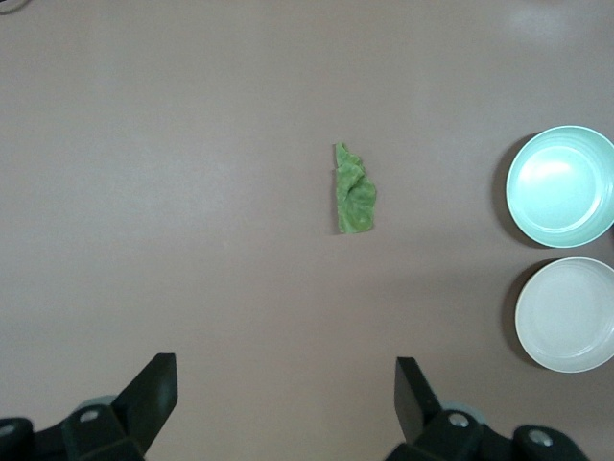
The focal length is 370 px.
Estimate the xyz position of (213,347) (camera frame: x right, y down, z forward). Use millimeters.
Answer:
(-167, 194, 641)

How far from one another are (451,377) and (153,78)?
71.8cm

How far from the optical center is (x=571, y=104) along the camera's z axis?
61.7cm

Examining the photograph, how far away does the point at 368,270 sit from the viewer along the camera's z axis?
63.4cm

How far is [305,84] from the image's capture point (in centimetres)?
60.9

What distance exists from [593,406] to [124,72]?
3.244ft

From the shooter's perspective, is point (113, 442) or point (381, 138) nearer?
point (113, 442)

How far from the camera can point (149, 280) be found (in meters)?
0.631

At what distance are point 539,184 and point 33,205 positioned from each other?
850 millimetres

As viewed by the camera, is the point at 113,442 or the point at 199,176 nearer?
the point at 113,442

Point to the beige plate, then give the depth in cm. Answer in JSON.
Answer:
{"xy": [568, 313], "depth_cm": 63.4}

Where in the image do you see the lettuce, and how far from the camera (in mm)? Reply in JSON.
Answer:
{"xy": [354, 188], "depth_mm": 612}

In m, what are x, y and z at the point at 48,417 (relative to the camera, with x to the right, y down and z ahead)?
(-0.457, 0.319, 0.645)

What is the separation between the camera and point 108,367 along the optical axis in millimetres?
640

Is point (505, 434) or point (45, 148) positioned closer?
point (45, 148)

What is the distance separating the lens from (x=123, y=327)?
636 mm

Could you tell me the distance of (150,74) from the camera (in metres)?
0.605

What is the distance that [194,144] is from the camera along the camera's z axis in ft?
2.016

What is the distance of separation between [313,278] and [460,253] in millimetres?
254
